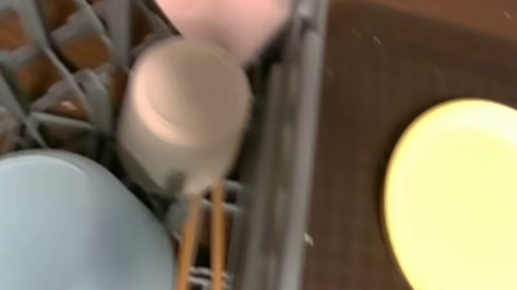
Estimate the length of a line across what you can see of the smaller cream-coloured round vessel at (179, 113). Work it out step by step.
Actual span ≈ 6.0 cm
Edges: (125, 100), (243, 130)
Apparent span = sqrt((243 - 125)^2 + (130 - 100)^2) = 122 px
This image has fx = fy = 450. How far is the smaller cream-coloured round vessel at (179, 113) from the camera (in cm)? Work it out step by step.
Depth = focal length * actual span / apparent span = 450 * 6.0 / 122 = 22.1 cm
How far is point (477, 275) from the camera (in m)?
0.34
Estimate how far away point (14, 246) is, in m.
0.18
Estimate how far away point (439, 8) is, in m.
0.40
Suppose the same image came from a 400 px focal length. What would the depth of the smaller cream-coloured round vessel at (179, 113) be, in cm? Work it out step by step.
Depth = focal length * actual span / apparent span = 400 * 6.0 / 122 = 19.7 cm
